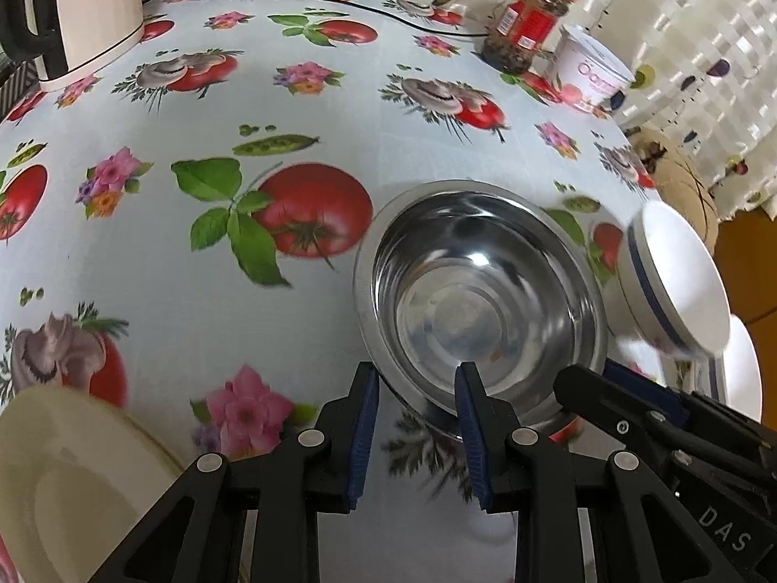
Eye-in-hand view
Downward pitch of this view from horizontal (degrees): 63°
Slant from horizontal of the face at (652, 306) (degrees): 79°
